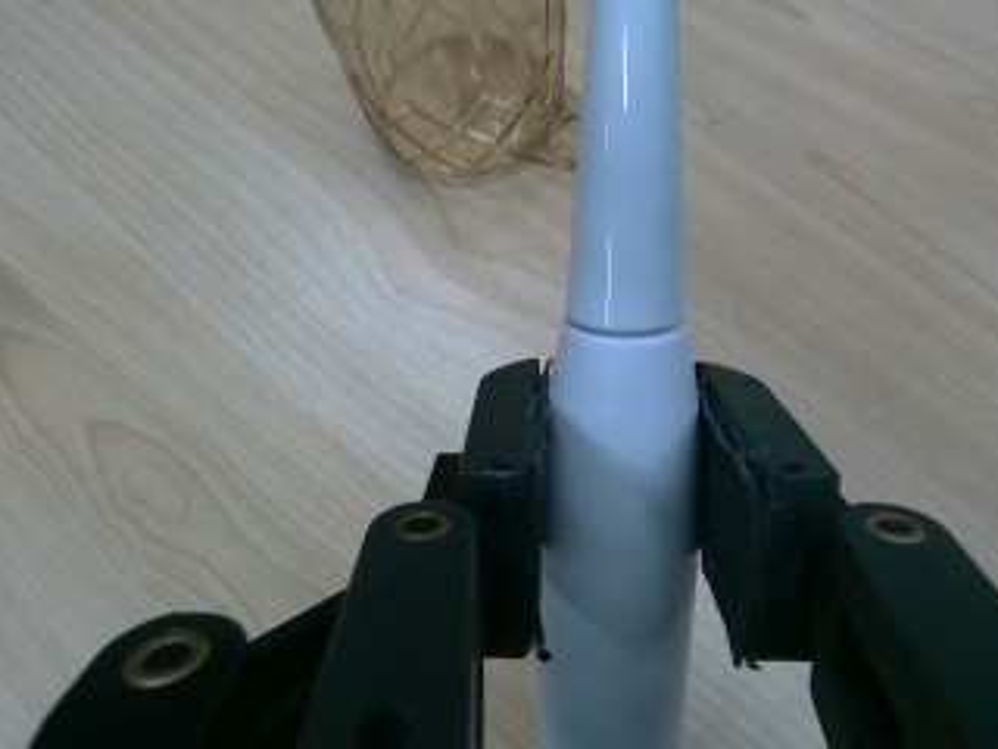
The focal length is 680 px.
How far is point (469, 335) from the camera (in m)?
0.216
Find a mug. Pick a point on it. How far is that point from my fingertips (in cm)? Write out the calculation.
Where the fingertips would meet: at (610, 413), depth ≈ 11.2 cm
Mug: at (450, 60), depth ≈ 19.3 cm
Forward = object depth − fingertip depth = 19.3 − 11.2 = 8.1 cm
Right of the fingertips ≈ -3.9 cm
Down from the fingertips ≈ -9.6 cm
Total distance = √(forward² + right² + down²) = √(8.1² + (-3.9)² + (-9.6)²) = 13.2 cm
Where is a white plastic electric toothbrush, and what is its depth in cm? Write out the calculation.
Position in the image: (619, 513)
Edge pixels: (554, 373), (691, 376)
Size in pixels = √((691 − 554)² + (376 − 373)²) = 137 px
Real size ≈ 1.8 cm
Distance from the camera = focal length × real size / size in pixels = 680 × 1.8 / 137 = 8.9 cm
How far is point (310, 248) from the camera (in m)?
0.230
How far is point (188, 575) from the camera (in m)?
0.192
